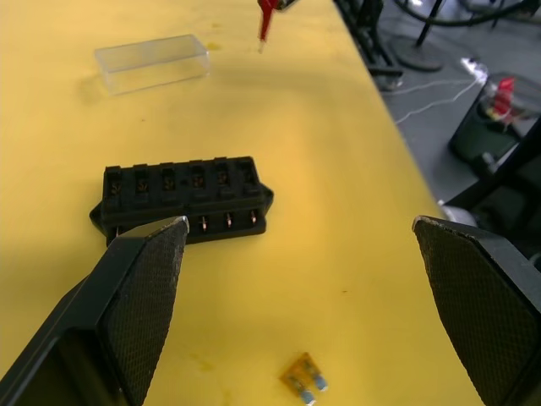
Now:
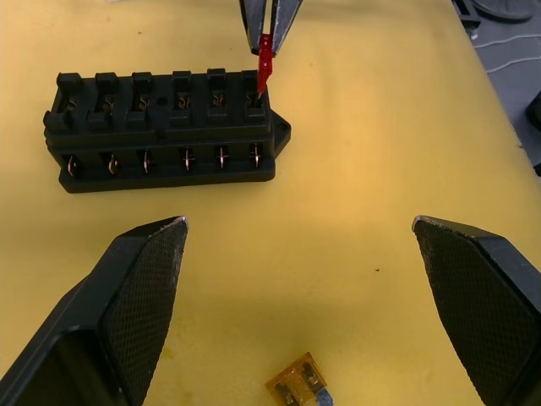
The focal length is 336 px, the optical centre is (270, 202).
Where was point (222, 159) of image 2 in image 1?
[230, 221]
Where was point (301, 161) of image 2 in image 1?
[283, 217]
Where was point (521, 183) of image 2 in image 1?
hidden
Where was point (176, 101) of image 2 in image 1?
[193, 181]
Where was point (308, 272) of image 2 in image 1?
[298, 297]
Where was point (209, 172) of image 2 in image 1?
[220, 231]
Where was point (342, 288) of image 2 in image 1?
[323, 305]
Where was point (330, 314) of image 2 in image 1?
[317, 324]
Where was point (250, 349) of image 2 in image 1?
[266, 355]
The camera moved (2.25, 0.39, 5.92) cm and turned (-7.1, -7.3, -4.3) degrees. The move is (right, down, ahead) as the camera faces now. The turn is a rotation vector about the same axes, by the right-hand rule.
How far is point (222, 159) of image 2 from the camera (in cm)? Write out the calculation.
Same point in image 1: (230, 221)
Lens distortion: small
Without the rotation = (230, 221) rotated by (7.1, 7.3, 4.3) degrees = (273, 178)
Parallax in x = 273 - 222 = 51 px
Pixels from centre = 273 - 270 = 3 px
Depth = (focal length * move right - pixels from centre * move ahead) / parallax = (336 * 2.25 - 3 * 5.92) / 51 = (756 - 17.76) / 51 = 738.24 / 51 = 14.5 cm
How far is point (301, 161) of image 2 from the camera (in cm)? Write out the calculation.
Same point in image 1: (283, 217)
Lens distortion: small
Without the rotation = (283, 217) rotated by (7.1, 7.3, 4.3) degrees = (327, 178)
Parallax in x = 327 - 301 = 26 px
Pixels from centre = 327 - 270 = 57 px
Depth = (focal length * move right - pixels from centre * move ahead) / parallax = (336 * 2.25 - 57 * 5.92) / 26 = (756 - 337.44) / 26 = 418.56 / 26 = 16.1 cm
